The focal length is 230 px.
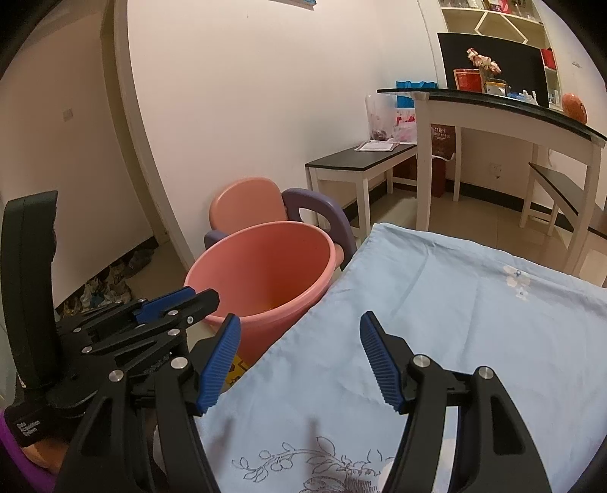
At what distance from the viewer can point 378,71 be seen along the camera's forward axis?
122.0 centimetres

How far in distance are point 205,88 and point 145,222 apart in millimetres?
1396

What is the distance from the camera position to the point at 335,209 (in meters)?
0.733

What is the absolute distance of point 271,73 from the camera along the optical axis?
2.405 feet

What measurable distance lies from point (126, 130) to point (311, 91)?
53.25 inches

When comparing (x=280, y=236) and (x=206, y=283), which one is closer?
(x=206, y=283)

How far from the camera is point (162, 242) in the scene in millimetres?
1694

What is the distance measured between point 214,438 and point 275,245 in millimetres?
322

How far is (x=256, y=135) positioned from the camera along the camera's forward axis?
80.4cm

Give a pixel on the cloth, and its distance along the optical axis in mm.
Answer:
[436, 323], 221 mm

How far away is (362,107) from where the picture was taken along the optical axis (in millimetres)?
1226

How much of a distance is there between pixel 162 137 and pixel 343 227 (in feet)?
2.155

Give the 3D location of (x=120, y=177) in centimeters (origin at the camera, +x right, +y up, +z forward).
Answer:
(-137.6, 60.9, 129.2)

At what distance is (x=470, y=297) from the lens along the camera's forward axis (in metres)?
0.233

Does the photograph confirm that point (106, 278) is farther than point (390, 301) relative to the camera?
Yes

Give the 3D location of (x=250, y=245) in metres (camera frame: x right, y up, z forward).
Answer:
(-0.093, 0.023, 0.416)

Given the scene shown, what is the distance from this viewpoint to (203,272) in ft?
1.184

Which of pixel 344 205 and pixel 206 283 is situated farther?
pixel 344 205
